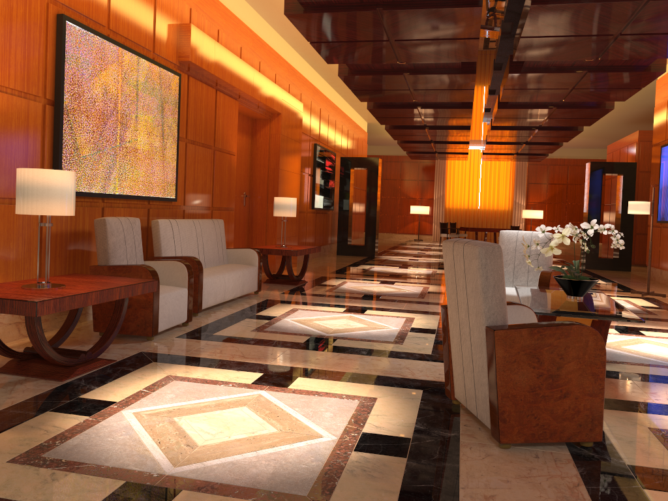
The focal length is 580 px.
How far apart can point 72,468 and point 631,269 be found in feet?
44.0

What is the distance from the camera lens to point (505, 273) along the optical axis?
6.06 metres

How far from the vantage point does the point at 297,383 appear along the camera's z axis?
362cm

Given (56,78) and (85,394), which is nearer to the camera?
(85,394)

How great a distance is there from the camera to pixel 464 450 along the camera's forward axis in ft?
8.79

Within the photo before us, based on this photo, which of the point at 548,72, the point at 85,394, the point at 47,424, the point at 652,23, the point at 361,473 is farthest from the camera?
the point at 548,72

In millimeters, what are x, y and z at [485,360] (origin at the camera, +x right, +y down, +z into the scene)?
(728, 638, 2774)

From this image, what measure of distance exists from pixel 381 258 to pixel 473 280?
37.2 ft

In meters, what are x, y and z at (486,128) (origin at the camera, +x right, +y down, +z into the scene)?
(5.23, -3.39, 19.86)

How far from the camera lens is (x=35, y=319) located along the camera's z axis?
330 centimetres

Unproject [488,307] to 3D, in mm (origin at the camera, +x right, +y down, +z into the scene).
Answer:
(733, 379, 2733)

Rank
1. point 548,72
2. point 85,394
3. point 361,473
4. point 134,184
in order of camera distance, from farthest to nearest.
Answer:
point 548,72 → point 134,184 → point 85,394 → point 361,473

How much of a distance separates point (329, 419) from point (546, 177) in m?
23.5

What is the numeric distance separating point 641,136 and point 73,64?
14.3 metres

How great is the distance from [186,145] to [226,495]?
17.4ft

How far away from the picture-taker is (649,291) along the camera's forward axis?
29.1ft

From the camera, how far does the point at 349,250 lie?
1462 cm

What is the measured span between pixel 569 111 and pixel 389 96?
371 centimetres

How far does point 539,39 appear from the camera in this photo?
7.03 metres

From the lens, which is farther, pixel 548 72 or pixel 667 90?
pixel 667 90

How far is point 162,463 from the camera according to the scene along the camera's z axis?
242cm

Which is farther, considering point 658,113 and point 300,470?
point 658,113

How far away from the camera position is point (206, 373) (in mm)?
3757
